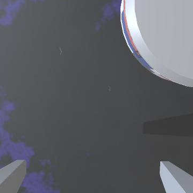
Operator: Gripper needs to go left or right to reach the can? Answer in JSON.
Robot: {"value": "right"}
Operator: What advance is still needed to bring the fingertips level with the can? I need it in centimetres. Answer in JSON.
Robot: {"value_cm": 1.2}
